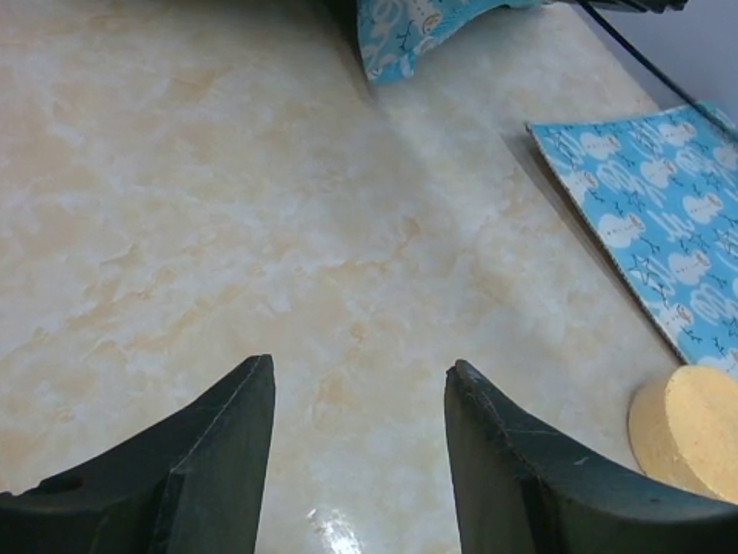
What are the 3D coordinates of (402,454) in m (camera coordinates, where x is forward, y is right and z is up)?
(0.368, 0.020, -0.110)

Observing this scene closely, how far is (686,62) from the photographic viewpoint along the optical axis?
0.757 meters

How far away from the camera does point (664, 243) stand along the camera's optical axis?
0.556 m

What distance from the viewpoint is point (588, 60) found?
28.72 inches

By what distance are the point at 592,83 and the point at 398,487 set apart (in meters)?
0.547

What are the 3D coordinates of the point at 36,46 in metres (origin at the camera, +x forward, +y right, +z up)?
(0.440, -0.247, 0.170)

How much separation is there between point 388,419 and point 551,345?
0.156 metres

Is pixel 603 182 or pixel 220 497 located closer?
pixel 220 497

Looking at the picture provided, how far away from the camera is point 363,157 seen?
19.67 inches

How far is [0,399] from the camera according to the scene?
0.304 m

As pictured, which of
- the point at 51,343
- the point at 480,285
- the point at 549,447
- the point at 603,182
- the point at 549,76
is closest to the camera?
the point at 549,447

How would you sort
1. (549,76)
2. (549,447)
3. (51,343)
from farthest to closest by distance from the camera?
(549,76) > (51,343) > (549,447)

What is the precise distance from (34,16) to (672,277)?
1.855 feet

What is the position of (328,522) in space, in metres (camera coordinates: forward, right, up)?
(0.330, -0.023, -0.137)

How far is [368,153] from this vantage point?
1.656 ft

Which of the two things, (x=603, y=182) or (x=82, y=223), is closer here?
(x=82, y=223)

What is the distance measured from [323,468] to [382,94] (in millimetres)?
348

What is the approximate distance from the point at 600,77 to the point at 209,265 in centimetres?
54.5

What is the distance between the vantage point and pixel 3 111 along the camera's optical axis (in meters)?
0.400

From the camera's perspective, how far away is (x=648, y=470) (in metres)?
0.420

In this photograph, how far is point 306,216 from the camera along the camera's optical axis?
1.458 ft

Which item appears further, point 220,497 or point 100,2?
point 100,2

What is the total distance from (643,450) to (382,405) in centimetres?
19.4
